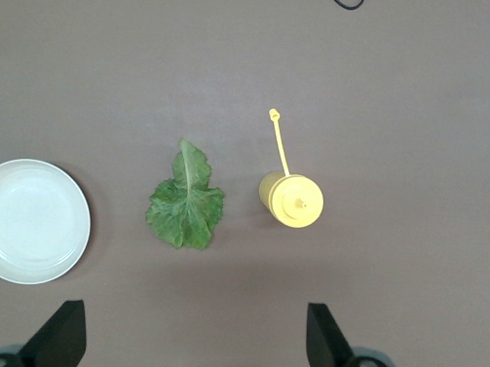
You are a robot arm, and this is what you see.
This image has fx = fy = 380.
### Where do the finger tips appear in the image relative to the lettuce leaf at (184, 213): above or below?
Below.

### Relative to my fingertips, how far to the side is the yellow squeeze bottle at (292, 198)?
Right 0.093 metres.

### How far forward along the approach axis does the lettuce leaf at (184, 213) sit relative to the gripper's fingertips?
0.427 metres.

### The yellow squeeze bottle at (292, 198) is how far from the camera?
0.438 metres.

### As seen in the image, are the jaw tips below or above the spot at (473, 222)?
Below.

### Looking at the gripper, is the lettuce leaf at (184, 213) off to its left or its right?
Left.

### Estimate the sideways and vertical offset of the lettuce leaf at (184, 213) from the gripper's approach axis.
Left 0.048 metres, down 0.049 metres.

